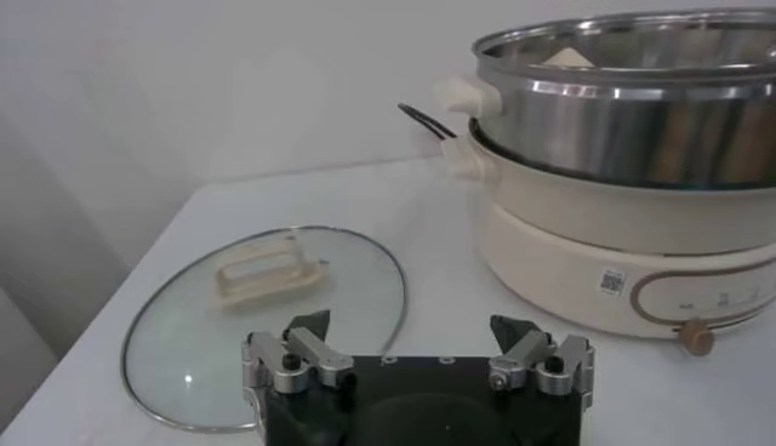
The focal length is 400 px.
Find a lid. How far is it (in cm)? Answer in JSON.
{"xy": [289, 273], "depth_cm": 39.4}
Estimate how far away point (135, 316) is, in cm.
40.8
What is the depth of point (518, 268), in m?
0.363
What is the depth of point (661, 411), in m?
0.279
